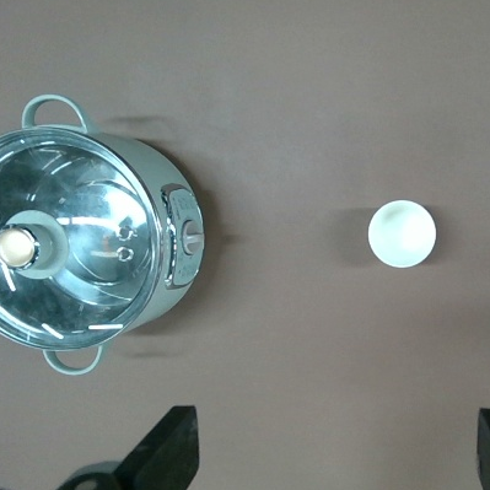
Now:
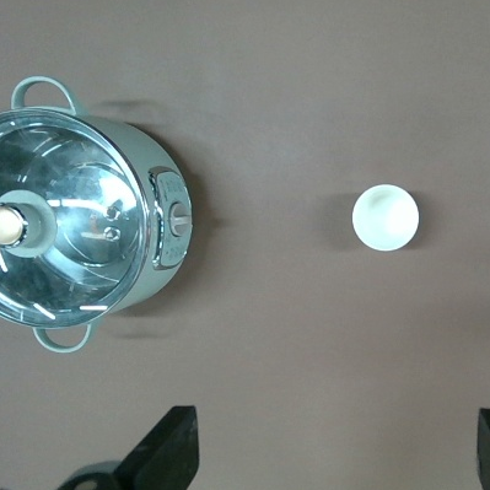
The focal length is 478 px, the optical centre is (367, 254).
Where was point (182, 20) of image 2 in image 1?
[192, 35]
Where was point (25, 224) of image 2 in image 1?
[36, 245]
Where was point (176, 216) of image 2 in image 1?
[188, 234]
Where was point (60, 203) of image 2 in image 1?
[70, 221]
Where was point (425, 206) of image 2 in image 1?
[441, 221]
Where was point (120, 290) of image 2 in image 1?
[133, 310]
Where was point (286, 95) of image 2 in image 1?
[298, 109]
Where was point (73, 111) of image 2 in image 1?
[83, 128]
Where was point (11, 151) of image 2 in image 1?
[21, 170]
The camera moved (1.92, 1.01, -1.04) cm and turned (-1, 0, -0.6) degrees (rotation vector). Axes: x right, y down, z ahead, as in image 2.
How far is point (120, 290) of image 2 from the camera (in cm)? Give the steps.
Match in image 1: (133, 310)
Lens distortion: small
Corrected for the turn = (133, 310) rotated by (1, 0, 0.6) degrees = (133, 299)
Disparity in x = 133 - 120 = 13 px
Pixels from centre = 133 - 367 = -234 px
Depth = (focal length × move right - pixels from centre × move ahead) / disparity = (478 × 1.92 - (-234) × (-1.04)) / 13 = (917.76 - 243.36) / 13 = 674.4 / 13 = 51.9 cm
